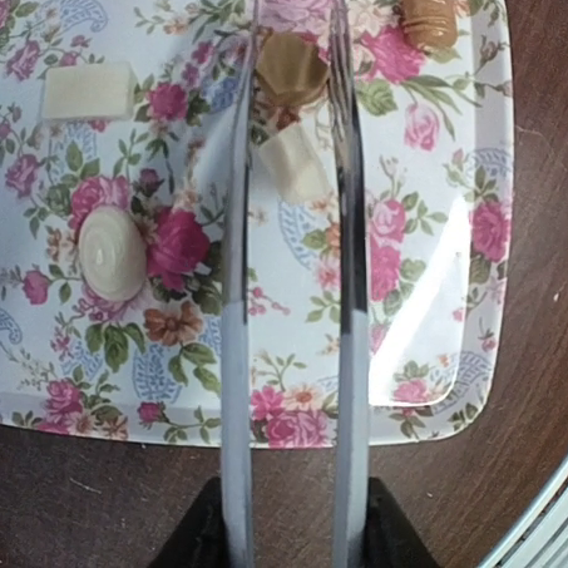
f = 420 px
Q1. Shifting the white block at pixel 299,167 which way, left or right in the camera view, would widen the horizontal gap between it and the striped caramel chocolate at pixel 426,11?
[a] left
[b] right
A1. a

Q2. Suppose a haze effect is added that grows stronger toward the bottom of the picture; which of the white block at pixel 299,167 or the striped caramel chocolate at pixel 426,11 looks hazier?
[a] the striped caramel chocolate
[b] the white block
A2. b

